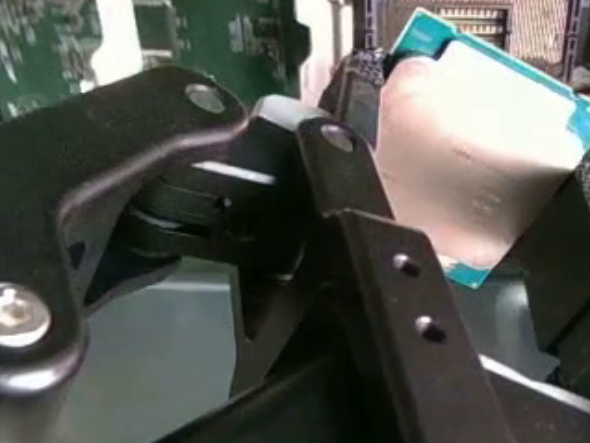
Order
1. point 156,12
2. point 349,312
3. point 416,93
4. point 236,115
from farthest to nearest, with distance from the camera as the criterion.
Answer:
point 156,12
point 416,93
point 236,115
point 349,312

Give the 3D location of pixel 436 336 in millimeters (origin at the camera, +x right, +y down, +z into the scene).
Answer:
(15, 12, 79)

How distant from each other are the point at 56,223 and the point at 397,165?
7.8 centimetres

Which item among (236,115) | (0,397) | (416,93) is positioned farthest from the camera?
(416,93)

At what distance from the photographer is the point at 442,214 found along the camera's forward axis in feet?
0.48

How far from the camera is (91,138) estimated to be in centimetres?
9.0

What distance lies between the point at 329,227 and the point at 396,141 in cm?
5.2

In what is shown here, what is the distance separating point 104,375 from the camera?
23.6cm

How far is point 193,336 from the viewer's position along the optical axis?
0.25 m

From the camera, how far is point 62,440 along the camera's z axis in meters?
0.07

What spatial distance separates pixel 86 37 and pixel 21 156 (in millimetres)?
149

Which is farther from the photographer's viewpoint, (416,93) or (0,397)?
(416,93)

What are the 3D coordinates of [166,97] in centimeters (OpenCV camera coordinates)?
(-1.7, -1.7, 10.3)

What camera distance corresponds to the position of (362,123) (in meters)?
0.12

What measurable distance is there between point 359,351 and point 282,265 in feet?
0.12

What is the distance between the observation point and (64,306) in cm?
6.9

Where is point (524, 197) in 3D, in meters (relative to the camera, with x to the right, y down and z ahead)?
(0.046, -0.005, 0.144)

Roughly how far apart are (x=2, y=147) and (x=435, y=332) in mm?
50

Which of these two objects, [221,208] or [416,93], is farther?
[416,93]

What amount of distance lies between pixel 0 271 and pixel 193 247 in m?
0.04

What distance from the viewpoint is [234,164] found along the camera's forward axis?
106mm

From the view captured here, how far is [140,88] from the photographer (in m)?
0.10

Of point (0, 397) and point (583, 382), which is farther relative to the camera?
point (583, 382)
